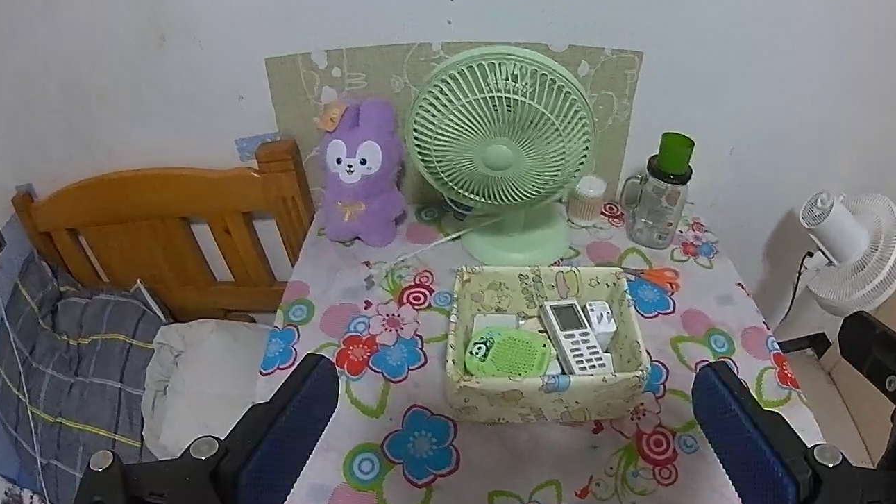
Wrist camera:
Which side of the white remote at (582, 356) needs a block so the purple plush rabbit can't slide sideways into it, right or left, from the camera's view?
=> left
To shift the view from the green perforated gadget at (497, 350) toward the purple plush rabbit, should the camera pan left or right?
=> left
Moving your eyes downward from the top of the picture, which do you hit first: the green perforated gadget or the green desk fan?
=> the green desk fan
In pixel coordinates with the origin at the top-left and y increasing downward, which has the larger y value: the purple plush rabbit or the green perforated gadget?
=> the green perforated gadget
